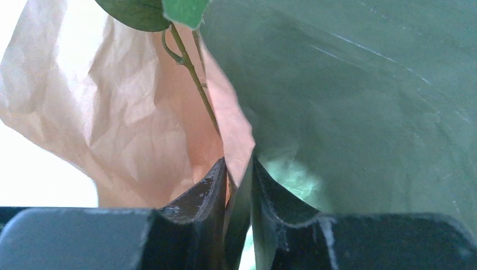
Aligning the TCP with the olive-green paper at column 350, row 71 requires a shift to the right.
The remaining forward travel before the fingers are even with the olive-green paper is 1.1 inches.
